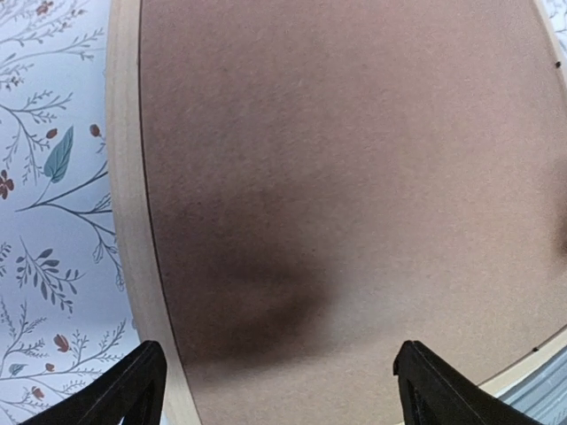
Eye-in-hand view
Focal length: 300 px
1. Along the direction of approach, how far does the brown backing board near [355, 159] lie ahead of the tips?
0.070m
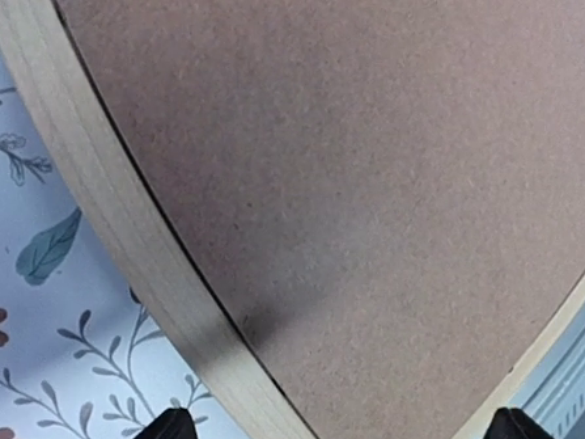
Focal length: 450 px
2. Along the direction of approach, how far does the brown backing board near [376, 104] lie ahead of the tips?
0.084m
